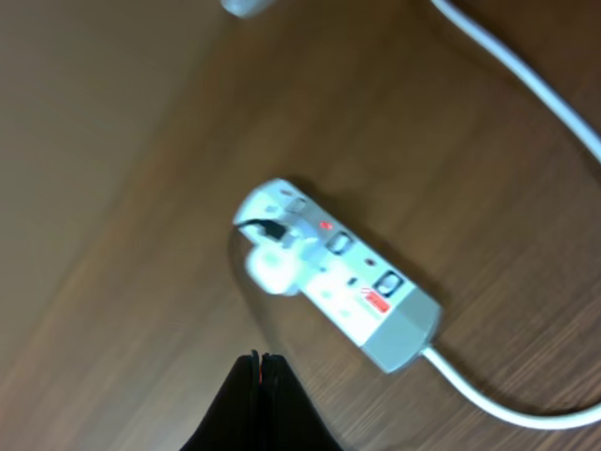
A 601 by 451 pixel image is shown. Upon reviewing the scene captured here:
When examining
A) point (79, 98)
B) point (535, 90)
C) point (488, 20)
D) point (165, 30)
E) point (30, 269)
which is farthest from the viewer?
point (30, 269)

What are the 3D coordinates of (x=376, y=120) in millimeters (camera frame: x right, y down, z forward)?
(73, -102, 406)

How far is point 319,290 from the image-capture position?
1.191ft

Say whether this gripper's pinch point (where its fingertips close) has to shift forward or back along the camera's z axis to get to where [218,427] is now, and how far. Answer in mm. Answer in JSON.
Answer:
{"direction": "back", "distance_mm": 34}

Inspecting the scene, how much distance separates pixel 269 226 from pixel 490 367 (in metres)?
0.206

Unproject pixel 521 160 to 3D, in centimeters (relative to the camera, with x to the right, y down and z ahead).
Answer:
(17.4, -5.1, 33.8)

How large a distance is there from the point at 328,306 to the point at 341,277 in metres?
0.028

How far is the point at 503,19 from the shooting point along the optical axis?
0.372 metres

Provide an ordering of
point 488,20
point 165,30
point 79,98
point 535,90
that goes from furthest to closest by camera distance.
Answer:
point 165,30 > point 79,98 > point 488,20 > point 535,90

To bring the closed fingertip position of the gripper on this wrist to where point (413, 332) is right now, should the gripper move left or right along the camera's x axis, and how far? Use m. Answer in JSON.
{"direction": "right", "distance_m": 0.095}

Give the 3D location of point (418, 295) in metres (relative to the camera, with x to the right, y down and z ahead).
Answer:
(0.092, 0.055, 0.330)

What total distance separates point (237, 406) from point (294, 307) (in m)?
0.334

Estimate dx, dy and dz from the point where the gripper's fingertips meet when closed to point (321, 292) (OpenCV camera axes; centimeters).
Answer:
(2.7, 2.5, 26.8)

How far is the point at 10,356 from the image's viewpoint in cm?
57.0

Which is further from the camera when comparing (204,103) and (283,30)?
(204,103)

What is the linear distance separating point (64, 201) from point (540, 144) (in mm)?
521

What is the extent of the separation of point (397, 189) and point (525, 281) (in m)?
0.125

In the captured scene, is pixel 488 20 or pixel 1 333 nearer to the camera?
pixel 488 20

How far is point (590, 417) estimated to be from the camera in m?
0.280

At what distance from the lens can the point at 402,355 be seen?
32.1 cm

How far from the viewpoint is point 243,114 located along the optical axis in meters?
0.491

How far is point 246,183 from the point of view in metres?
0.463

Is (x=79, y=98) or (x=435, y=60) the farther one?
(x=79, y=98)

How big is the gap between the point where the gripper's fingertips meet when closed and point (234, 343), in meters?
0.340

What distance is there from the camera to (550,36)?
35.1 centimetres

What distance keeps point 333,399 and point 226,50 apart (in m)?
0.441

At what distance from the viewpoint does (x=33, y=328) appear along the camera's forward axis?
0.572m
